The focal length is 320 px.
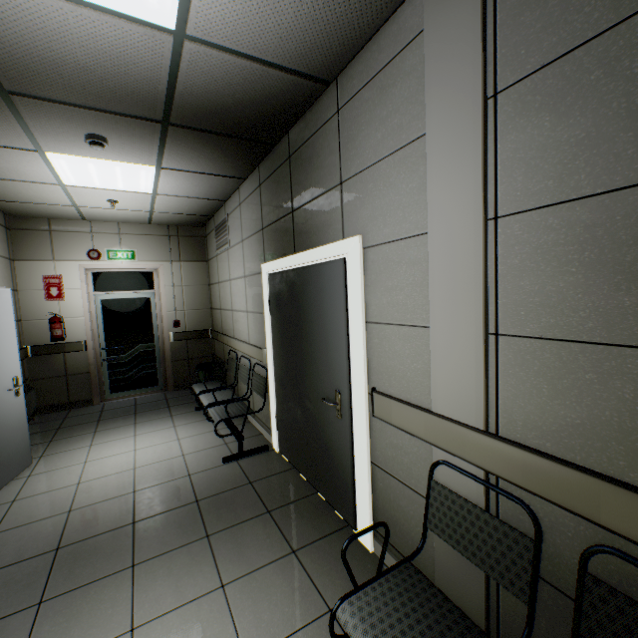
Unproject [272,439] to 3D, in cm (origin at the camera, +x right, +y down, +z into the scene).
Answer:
(-56, 145, 385)

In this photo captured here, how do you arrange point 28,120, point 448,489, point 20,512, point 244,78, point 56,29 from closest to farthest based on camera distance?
point 448,489 → point 56,29 → point 244,78 → point 28,120 → point 20,512

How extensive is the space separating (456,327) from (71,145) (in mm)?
3630

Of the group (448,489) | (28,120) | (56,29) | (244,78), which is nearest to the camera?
(448,489)

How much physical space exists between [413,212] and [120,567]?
9.89ft

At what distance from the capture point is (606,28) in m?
0.98

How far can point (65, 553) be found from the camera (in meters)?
2.36

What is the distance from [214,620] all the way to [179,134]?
11.7 ft

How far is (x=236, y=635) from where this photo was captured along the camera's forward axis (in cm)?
174

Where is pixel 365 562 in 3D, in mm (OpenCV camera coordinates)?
(314, 1650, 2160)

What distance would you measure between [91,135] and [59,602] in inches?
136

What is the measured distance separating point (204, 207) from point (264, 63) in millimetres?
3472

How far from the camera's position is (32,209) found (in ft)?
15.8

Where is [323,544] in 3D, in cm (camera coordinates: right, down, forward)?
(3, 165, 233)

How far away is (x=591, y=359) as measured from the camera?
42.6 inches

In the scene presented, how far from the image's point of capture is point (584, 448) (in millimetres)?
1121

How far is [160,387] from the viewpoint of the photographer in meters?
6.48

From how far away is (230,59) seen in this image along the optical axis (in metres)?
1.96

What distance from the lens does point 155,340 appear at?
251 inches

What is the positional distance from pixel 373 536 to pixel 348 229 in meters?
2.17

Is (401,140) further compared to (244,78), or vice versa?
(244,78)

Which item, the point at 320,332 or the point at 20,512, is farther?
the point at 20,512

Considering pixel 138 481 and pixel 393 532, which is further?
pixel 138 481
